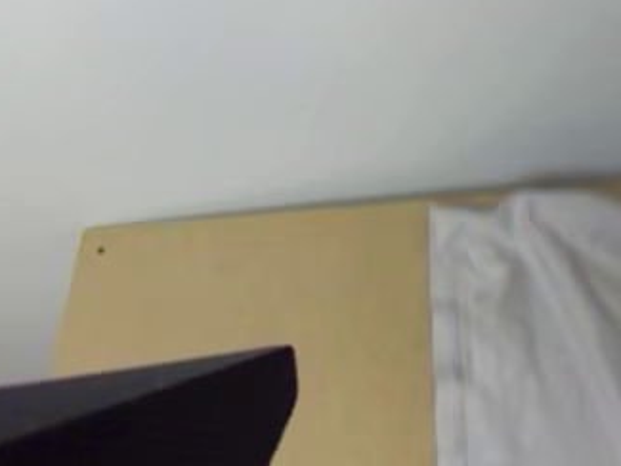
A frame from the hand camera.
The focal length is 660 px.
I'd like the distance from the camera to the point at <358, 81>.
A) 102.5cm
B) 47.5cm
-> B
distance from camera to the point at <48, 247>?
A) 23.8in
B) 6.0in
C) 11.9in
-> A
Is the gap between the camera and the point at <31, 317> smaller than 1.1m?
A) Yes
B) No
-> A
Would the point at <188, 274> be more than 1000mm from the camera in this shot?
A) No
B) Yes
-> A
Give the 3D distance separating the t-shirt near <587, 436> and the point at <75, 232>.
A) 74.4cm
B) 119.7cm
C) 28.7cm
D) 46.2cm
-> D
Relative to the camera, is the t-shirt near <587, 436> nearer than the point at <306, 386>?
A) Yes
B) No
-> A
